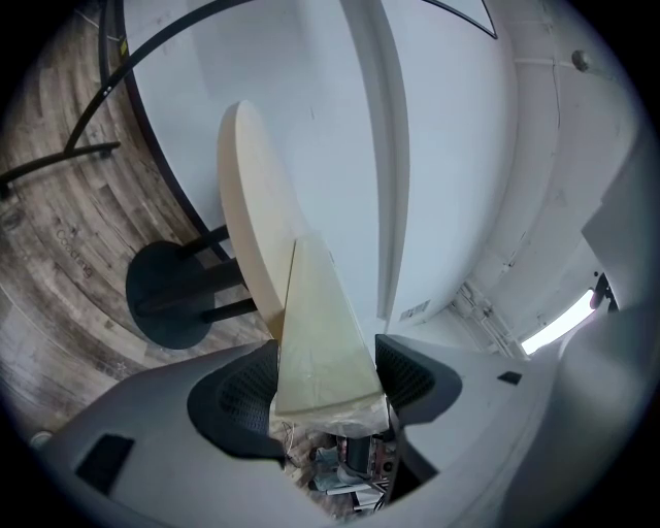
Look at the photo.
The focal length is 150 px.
**Question:** Please report the distance between the lens and pixel [448, 285]. Answer in cm.
**Answer:** Roughly 206 cm.

**Question:** For this image, is pixel [375, 185] less than 200 cm away from the camera? Yes or no?
**Answer:** Yes.

**Question:** depth from camera for pixel [384, 296]
Answer in cm.
**Answer:** Roughly 199 cm.

**Question:** Estimate depth: pixel [367, 323]. Answer in cm.
**Answer:** Roughly 240 cm.

**Question:** How far away from the viewer does pixel [376, 284] sit? Answer in cm.
**Answer:** Roughly 177 cm.

**Question:** For the log: distance between pixel [370, 287] and pixel [375, 185]? Answer in cm.
**Answer:** Roughly 115 cm.

**Question:** Camera-to-pixel [370, 287] range? Answer in cm.
**Answer:** Roughly 178 cm.

